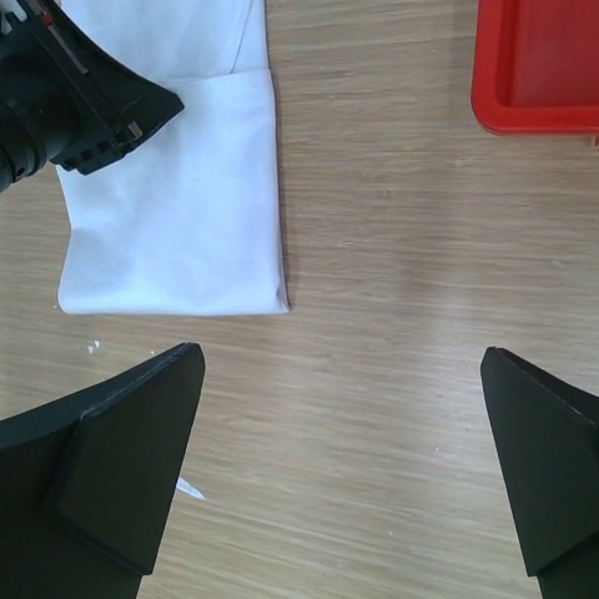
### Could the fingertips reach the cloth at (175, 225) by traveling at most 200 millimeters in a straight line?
no

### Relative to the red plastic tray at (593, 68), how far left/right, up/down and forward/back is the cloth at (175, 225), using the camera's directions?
left by 306 millimeters, down by 90 millimeters, forward by 92 millimeters

